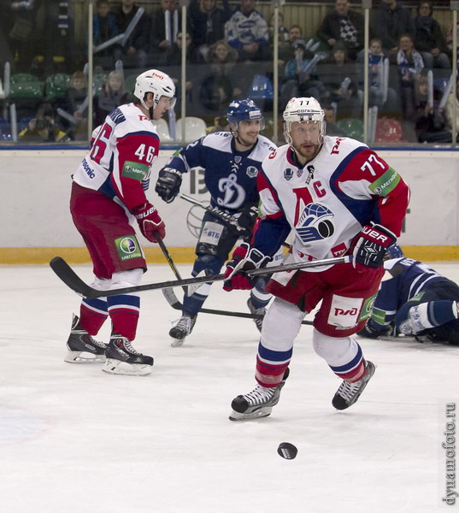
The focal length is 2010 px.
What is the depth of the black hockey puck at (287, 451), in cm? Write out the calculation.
Endpoints: (277, 451), (297, 451)
Physical span ≈ 5.4 cm
Span in the image = 297 − 277 = 20 px
Depth = focal length × physical span ÷ span in the image = 2010 × 5.4 ÷ 20 = 542.7 cm
